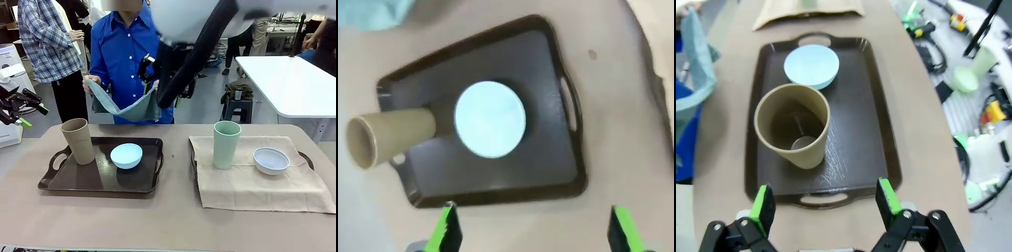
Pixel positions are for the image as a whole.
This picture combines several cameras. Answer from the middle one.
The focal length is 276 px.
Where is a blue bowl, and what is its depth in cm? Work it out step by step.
Pixel: (490, 120)
Opposite edges: (490, 81), (490, 158)
Size in pixels = 158 - 81 = 77 px
True size ≈ 11.7 cm
Depth = focal length * true size / size in pixels = 276 * 11.7 / 77 = 41.9 cm
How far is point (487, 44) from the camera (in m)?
0.438
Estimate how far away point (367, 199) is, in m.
2.036
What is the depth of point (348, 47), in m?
0.560
